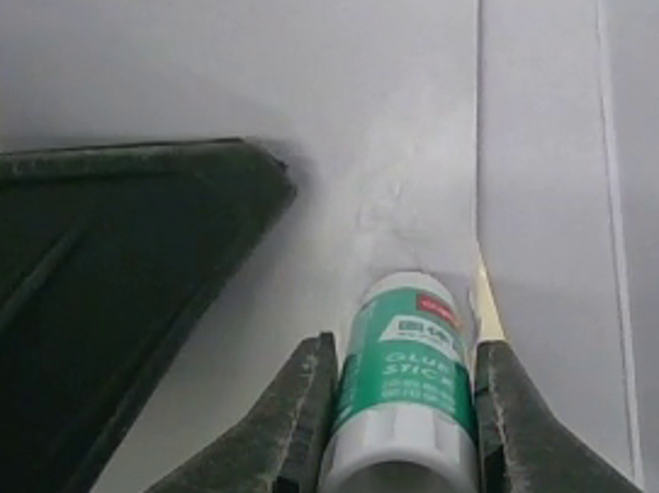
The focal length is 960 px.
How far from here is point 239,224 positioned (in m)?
0.160

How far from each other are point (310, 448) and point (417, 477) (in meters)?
0.012

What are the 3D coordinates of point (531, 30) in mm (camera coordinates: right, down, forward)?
(35, -38, 163)

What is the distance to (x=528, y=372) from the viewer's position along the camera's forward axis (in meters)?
0.175

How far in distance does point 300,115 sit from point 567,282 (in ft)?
0.187

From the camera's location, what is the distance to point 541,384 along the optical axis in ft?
0.575

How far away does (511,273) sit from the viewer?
17.2 cm

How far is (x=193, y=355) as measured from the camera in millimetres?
187

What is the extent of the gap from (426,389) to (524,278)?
0.058 metres

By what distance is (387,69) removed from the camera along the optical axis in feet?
0.554

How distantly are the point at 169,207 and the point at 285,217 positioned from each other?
0.028 m

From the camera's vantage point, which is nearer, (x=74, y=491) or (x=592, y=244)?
(x=74, y=491)

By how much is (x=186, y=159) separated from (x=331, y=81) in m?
0.031

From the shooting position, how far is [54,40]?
0.588 feet

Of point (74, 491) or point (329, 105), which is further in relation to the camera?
point (329, 105)

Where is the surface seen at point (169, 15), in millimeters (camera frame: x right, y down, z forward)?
(-28, -41, 174)

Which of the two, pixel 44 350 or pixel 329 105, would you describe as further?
pixel 329 105

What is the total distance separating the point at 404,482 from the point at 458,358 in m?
0.033

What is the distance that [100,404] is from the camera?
14.9 cm

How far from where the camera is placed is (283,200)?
165 mm

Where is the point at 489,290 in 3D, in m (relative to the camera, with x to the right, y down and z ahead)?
(0.030, 0.008, 0.173)
